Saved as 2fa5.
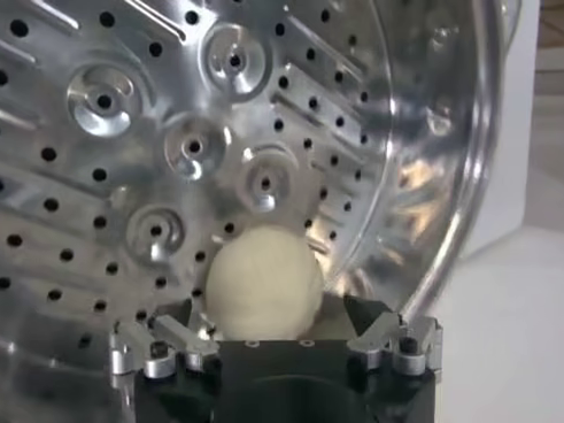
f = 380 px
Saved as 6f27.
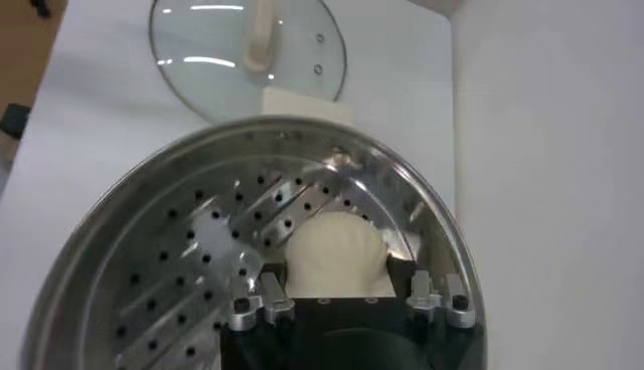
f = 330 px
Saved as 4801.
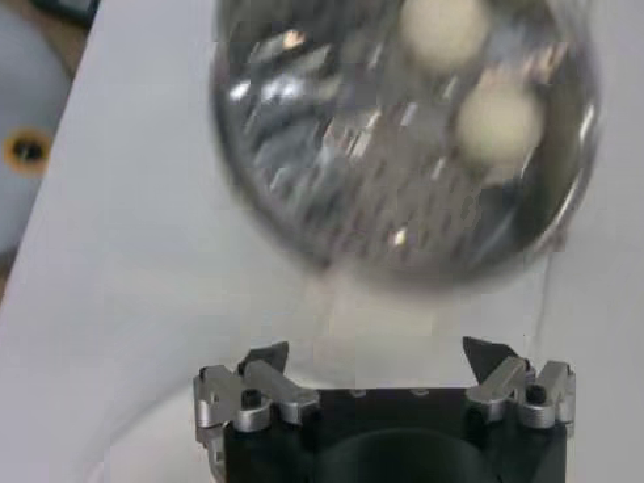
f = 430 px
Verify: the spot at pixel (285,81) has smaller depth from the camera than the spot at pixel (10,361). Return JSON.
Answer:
{"value": true}
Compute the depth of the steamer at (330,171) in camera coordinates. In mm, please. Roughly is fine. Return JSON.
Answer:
{"value_mm": 342}
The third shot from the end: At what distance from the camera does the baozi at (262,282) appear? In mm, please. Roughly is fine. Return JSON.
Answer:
{"value_mm": 229}
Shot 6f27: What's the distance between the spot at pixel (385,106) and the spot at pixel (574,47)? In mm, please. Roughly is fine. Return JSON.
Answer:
{"value_mm": 261}
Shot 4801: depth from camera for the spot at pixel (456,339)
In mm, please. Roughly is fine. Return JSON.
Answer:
{"value_mm": 521}
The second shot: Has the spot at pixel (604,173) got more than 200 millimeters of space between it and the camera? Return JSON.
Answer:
{"value": true}
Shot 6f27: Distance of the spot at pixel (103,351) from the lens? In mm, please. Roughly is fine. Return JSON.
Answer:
{"value_mm": 227}
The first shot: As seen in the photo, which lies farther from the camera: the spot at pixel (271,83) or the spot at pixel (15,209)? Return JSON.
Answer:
{"value": "spot at pixel (271,83)"}
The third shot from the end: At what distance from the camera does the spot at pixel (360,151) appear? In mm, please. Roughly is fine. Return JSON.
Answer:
{"value_mm": 265}
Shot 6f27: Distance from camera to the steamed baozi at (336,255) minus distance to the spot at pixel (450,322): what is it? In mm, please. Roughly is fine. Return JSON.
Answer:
{"value_mm": 78}
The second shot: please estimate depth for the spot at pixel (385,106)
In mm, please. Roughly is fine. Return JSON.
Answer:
{"value_mm": 549}
